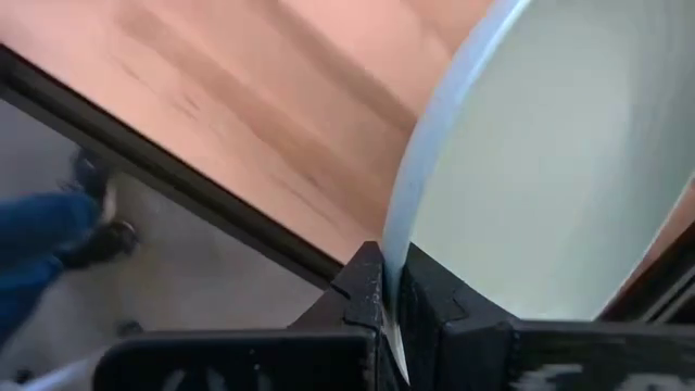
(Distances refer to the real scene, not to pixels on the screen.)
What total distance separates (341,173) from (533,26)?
0.124m

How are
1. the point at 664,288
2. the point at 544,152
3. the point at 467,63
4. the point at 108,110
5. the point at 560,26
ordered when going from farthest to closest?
the point at 664,288 → the point at 108,110 → the point at 544,152 → the point at 560,26 → the point at 467,63

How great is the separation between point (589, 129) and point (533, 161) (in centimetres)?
3.4

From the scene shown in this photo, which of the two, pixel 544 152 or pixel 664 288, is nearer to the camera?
pixel 544 152

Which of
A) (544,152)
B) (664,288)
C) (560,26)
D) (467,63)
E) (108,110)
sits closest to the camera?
(467,63)

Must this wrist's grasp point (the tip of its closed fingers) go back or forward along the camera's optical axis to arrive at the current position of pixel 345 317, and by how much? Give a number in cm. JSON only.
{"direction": "back", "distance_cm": 4.8}

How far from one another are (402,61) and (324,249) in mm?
119

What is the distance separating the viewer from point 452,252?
0.127 metres

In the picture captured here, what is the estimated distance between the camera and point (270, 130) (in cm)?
19.3

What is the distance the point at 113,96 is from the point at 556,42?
0.197 meters

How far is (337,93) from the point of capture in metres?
0.192

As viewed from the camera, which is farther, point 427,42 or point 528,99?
point 427,42

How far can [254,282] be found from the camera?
78.2 centimetres

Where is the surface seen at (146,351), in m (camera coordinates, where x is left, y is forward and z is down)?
(0.021, 0.035, 0.015)

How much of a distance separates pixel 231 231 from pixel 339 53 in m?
0.118

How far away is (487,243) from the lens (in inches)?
5.47

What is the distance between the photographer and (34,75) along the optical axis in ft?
0.549

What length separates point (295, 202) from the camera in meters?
0.207

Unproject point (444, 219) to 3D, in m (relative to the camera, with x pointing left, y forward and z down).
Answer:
(-0.031, 0.119, 0.008)

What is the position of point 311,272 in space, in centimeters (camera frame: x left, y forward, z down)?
(2.6, 22.3, 4.8)

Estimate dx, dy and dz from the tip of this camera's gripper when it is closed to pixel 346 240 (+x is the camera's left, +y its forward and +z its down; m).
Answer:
(0.014, 0.111, 0.009)

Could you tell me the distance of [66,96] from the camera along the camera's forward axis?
0.172m

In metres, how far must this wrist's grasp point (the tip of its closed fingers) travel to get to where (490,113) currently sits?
0.057

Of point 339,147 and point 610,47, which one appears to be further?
point 339,147

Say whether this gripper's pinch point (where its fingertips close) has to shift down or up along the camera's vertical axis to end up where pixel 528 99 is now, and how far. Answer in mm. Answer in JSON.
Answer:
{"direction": "up", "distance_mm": 52}

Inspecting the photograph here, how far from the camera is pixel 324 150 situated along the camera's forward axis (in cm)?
20.1

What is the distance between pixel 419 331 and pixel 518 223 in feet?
0.311
